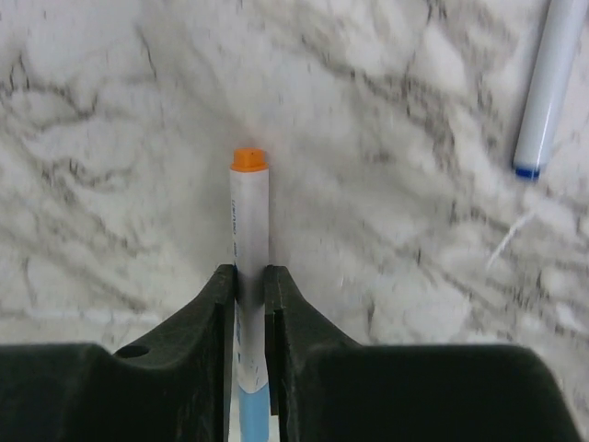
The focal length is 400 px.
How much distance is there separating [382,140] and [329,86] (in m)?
0.026

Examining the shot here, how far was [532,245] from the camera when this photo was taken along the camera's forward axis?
153 mm

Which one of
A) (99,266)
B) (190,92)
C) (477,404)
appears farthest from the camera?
(99,266)

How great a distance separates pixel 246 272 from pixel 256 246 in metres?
0.011

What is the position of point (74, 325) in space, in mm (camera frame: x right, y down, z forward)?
(-99, 47, 172)

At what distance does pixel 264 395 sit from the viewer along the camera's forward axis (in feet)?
0.520

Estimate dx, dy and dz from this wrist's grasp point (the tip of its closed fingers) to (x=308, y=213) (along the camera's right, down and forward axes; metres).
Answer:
(0.021, -0.022, 0.001)

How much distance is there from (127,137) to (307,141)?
65 mm

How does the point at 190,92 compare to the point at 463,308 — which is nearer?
the point at 190,92

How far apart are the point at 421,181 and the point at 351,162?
26 millimetres

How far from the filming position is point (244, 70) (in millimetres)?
132

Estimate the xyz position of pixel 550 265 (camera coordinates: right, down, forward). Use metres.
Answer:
(0.097, 0.017, 0.156)

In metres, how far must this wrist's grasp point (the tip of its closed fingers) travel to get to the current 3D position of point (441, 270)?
0.073

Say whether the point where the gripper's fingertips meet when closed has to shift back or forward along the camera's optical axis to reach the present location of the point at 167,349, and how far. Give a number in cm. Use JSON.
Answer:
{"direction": "back", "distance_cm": 7.7}

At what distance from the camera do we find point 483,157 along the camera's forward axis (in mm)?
141

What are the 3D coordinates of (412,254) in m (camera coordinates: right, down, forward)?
(0.045, 0.013, 0.155)

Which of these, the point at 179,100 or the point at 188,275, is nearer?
the point at 179,100

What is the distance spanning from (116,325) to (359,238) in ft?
0.367

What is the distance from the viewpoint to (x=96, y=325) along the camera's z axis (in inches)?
6.75

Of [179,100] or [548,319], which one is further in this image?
[548,319]

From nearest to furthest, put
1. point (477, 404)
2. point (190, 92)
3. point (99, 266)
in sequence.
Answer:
point (477, 404)
point (190, 92)
point (99, 266)

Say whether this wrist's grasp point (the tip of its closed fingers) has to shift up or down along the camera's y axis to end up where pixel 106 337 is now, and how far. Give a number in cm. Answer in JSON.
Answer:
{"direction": "down", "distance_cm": 3.3}

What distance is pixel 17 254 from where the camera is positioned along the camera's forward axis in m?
0.159

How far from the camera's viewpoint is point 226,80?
0.436 feet

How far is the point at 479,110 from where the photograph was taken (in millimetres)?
135

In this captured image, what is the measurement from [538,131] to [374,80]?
0.177 feet

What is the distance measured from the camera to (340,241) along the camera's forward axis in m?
0.154
